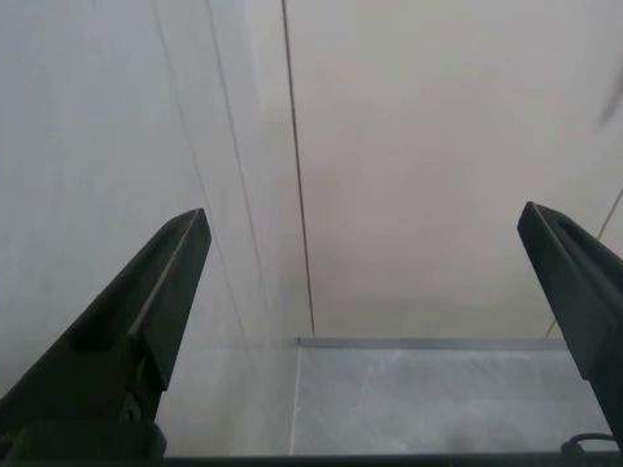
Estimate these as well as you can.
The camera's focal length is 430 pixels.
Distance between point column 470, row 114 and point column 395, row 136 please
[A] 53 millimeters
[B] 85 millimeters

B

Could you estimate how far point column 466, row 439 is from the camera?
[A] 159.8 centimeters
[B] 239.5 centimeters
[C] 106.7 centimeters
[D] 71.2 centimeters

D

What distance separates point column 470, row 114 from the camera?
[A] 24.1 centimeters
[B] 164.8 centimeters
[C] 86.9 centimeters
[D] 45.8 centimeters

D

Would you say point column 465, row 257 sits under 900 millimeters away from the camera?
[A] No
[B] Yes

B

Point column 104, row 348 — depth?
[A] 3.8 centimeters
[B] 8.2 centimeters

B

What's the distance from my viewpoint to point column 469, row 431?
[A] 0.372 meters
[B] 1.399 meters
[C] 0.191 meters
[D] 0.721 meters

D

